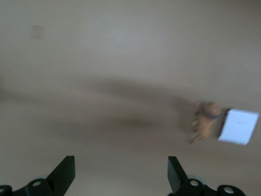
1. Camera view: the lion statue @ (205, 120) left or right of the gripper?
right
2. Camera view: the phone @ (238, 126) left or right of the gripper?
right
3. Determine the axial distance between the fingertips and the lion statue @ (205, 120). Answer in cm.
22.1
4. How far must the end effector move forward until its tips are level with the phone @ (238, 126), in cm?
24.2
